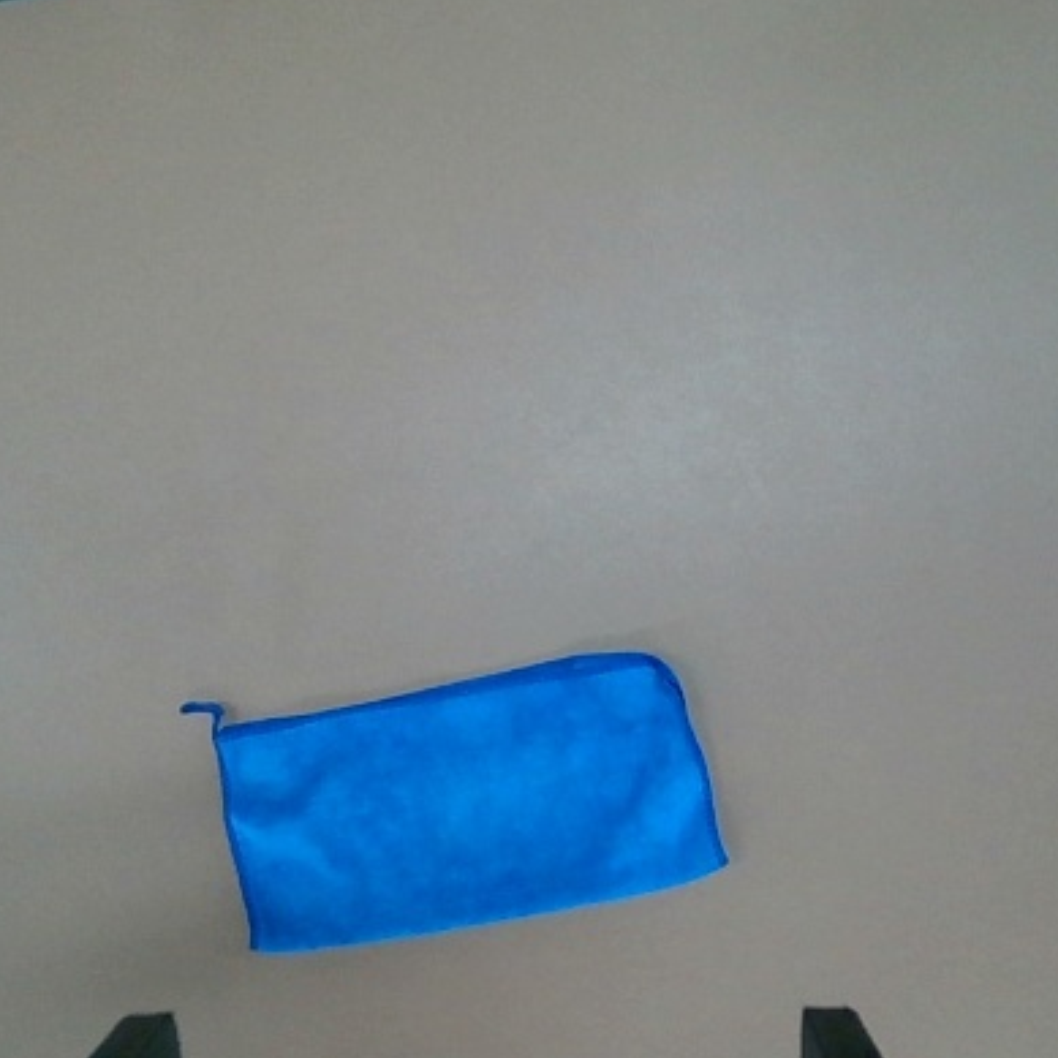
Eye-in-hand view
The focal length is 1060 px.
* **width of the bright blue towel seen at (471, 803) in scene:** 15.0 centimetres
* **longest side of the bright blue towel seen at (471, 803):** 29.9 centimetres
